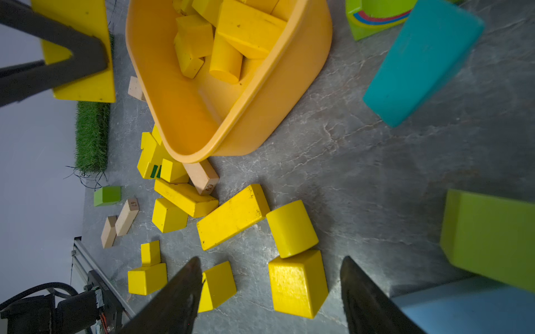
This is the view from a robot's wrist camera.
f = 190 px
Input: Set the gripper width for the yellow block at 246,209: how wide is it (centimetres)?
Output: 3.0 centimetres
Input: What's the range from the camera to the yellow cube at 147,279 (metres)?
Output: 0.247 metres
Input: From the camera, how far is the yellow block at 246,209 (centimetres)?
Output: 16.8 centimetres
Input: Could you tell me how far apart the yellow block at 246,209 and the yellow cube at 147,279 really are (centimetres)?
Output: 19.2 centimetres
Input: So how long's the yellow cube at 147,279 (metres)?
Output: 0.058 metres
